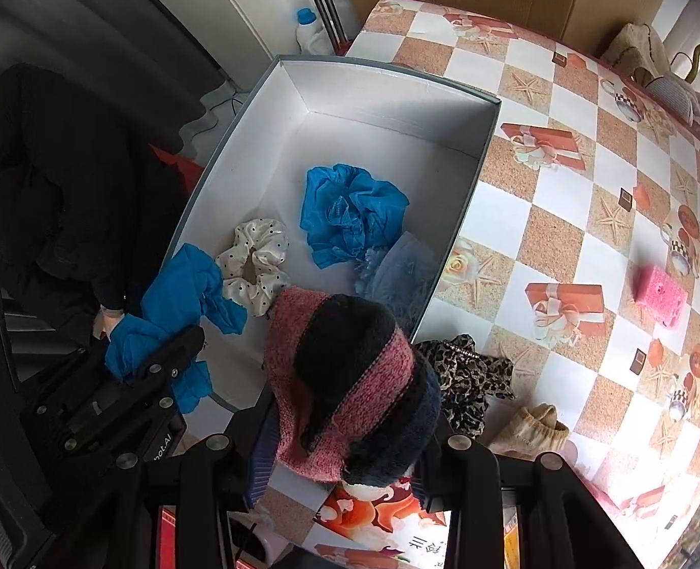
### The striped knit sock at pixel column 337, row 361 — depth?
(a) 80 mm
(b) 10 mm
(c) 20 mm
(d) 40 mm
a

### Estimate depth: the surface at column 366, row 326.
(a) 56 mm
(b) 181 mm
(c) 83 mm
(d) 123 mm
c

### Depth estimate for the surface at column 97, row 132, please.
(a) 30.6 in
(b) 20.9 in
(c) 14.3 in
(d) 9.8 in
c

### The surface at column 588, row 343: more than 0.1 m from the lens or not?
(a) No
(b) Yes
b

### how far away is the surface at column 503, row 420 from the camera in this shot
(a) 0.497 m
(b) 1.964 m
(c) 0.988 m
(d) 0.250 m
d

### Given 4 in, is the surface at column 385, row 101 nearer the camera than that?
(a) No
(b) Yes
a

